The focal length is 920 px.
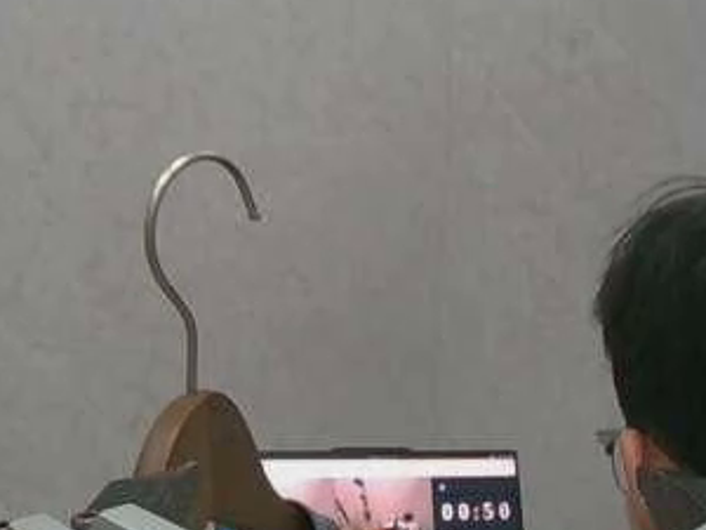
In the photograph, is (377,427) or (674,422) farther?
(377,427)

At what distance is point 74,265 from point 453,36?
0.56 meters

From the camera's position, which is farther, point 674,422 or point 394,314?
point 394,314

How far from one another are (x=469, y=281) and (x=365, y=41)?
0.34m

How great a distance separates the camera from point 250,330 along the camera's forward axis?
3.842ft

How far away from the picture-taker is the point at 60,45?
3.697 ft

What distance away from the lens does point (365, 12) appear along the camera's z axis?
118.4 centimetres

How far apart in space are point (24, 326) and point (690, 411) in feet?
3.04

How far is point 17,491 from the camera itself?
1.13 metres

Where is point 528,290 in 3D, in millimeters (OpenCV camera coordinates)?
(235, 35, 1229)

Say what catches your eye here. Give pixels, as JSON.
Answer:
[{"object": "wooden hanger", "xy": [210, 458]}, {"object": "metal hook", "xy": [151, 227]}]

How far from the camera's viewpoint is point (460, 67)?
1206mm

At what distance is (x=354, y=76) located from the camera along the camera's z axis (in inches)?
46.62

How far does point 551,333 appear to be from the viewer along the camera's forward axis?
123.7 cm

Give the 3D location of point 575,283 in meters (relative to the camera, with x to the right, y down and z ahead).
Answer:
(0.301, 0.026, 1.239)

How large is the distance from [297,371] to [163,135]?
33.9cm

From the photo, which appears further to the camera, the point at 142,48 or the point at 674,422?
the point at 142,48

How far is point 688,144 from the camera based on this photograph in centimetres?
126.1
